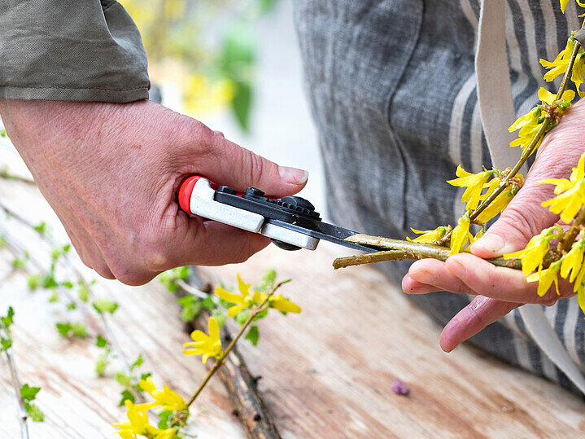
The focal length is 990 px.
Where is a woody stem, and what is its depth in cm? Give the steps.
Position in the image: (233, 343)
Edge pixels: (186, 409), (284, 279)
Apparent size = √((284 - 186)² + (409 - 279)²) = 163 px
Actual size ≈ 8.9 cm
Distance = focal length × actual size / apparent size = 990 × 8.9 / 163 = 54.1 cm
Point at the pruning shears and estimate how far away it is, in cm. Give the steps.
Position in the image: (263, 215)
Edge pixels: (179, 192), (381, 249)
Apparent size = √((381 - 179)² + (249 - 192)²) = 210 px
Actual size ≈ 10.5 cm
Distance = focal length × actual size / apparent size = 990 × 10.5 / 210 = 49.5 cm
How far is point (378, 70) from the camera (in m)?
0.70
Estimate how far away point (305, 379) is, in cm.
65.7
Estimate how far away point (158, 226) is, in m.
0.51
